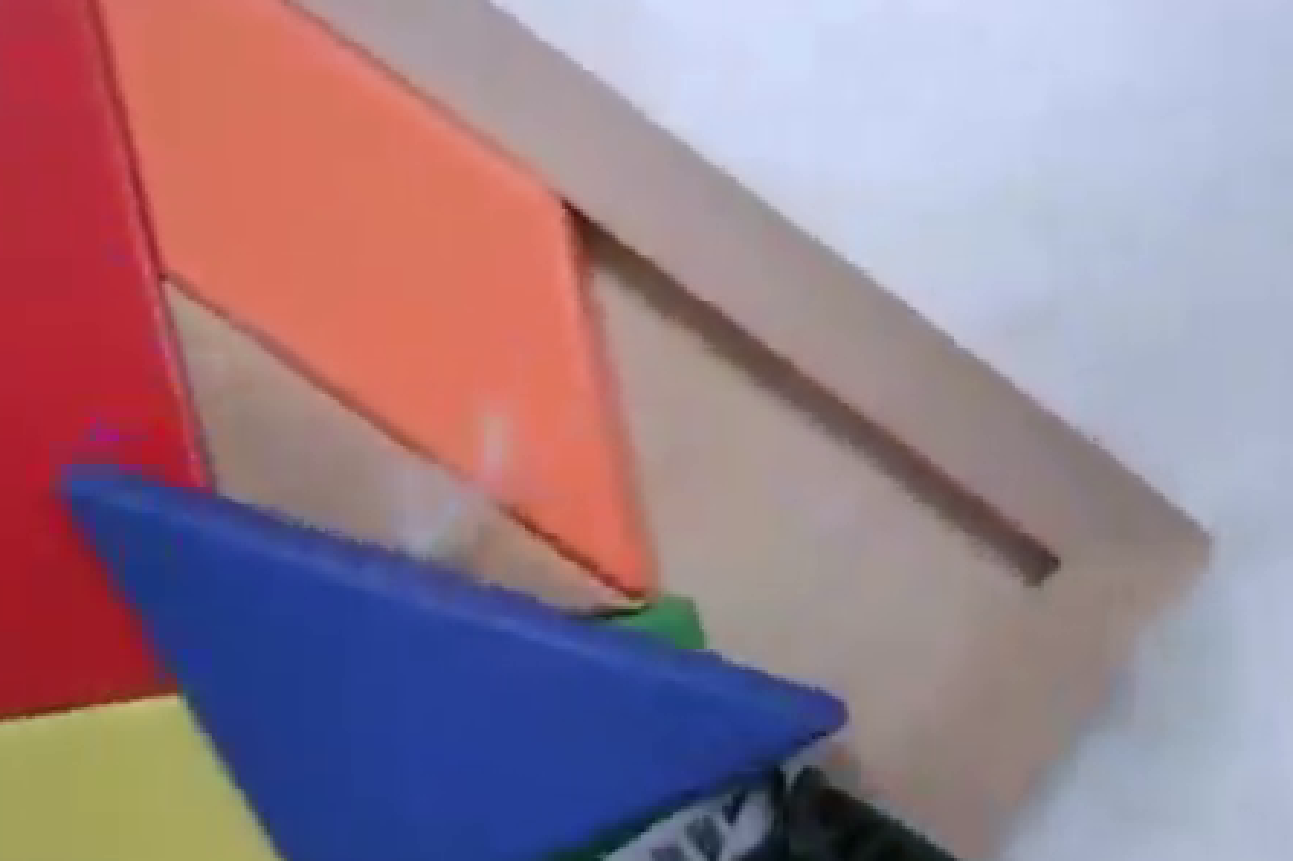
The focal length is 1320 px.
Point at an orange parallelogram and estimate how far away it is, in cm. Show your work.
Location: (369, 262)
Edges: (281, 352), (445, 117)
Apparent span = √((445 - 281)² + (352 - 117)²) = 287 px
Actual span ≈ 2.3 cm
Depth = focal length · actual span / apparent span = 1320 · 2.3 / 287 = 10.6 cm
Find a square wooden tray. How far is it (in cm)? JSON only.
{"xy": [891, 436], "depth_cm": 10.8}
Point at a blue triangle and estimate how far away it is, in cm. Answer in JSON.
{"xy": [424, 726], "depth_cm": 10.9}
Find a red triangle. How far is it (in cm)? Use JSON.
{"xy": [21, 407], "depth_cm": 10.9}
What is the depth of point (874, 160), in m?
0.11
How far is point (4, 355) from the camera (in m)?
0.11
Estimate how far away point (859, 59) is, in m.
0.10
